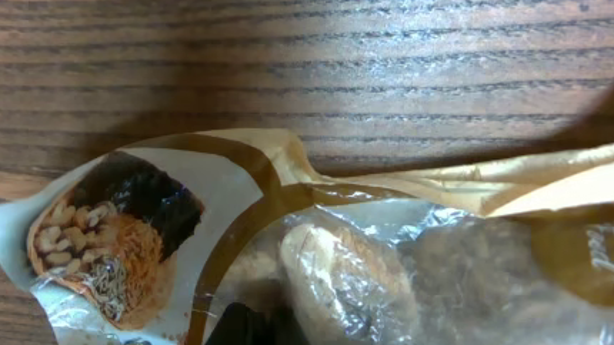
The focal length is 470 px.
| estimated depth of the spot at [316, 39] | 104 millimetres |
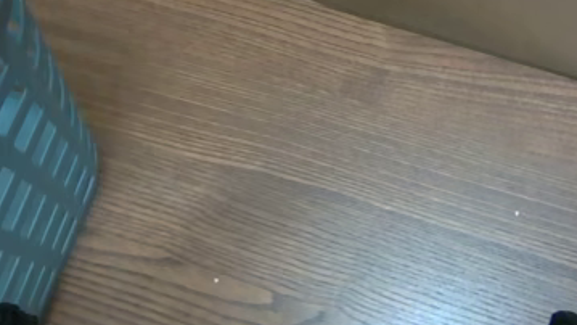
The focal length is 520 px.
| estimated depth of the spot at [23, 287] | 302 millimetres |
